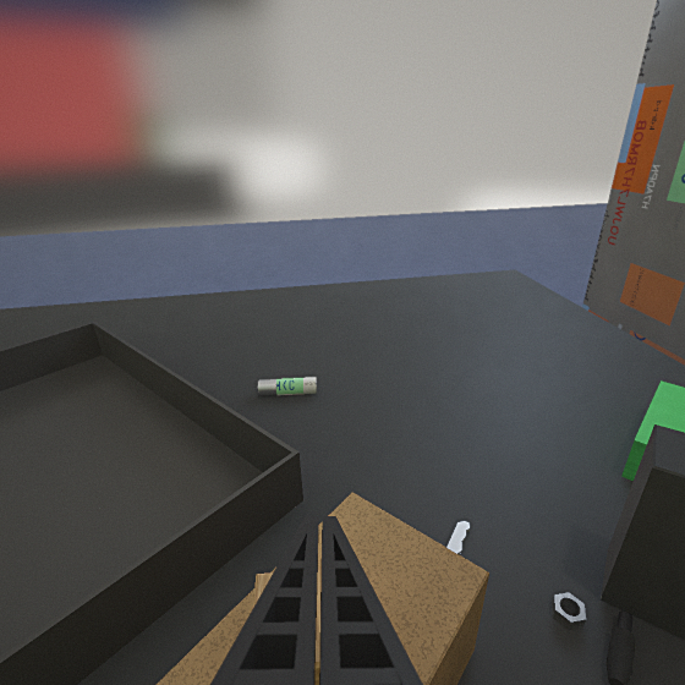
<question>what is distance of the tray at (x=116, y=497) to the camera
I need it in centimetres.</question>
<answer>27.3 cm</answer>
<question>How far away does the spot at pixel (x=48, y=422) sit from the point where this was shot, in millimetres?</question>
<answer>345 mm</answer>
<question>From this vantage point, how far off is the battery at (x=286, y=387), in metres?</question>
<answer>0.369 m</answer>
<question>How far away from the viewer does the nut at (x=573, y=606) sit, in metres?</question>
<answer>0.205 m</answer>
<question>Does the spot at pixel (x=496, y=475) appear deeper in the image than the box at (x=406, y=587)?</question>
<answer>Yes</answer>
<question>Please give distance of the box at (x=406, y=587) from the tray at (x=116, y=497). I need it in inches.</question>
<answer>7.9 in</answer>
